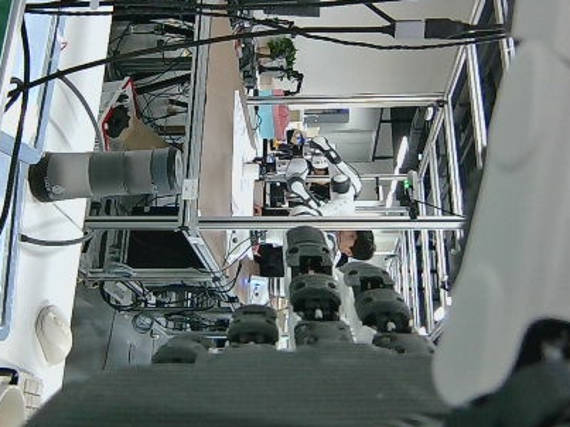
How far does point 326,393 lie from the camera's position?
90 millimetres

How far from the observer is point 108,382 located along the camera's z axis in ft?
0.30

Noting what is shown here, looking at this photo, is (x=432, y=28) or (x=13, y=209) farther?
(x=13, y=209)

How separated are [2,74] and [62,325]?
2.627ft

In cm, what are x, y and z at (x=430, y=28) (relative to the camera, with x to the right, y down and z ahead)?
(12.0, -15.2, 53.9)

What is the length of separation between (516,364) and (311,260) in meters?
0.15

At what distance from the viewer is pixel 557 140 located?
6.8 cm

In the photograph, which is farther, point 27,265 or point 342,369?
point 27,265

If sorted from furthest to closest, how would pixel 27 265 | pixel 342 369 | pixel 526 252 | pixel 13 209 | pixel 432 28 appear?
1. pixel 27 265
2. pixel 13 209
3. pixel 432 28
4. pixel 342 369
5. pixel 526 252

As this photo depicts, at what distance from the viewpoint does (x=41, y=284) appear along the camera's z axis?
1.02 m

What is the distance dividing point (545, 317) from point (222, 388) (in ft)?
0.14

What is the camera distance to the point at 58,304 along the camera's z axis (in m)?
1.10

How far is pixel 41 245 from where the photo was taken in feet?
3.26

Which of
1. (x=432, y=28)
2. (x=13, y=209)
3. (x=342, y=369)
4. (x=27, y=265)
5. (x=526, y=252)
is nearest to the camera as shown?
(x=526, y=252)

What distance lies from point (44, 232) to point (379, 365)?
3.335 ft

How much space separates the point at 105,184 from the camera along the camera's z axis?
993 mm

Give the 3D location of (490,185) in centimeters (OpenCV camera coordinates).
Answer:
(2.3, -0.3, 7.5)

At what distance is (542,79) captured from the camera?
70mm

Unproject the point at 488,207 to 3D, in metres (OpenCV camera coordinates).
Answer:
(0.023, -0.001, 0.075)

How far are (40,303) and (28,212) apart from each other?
147 millimetres

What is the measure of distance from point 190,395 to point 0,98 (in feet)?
0.99

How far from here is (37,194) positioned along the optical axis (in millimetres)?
998
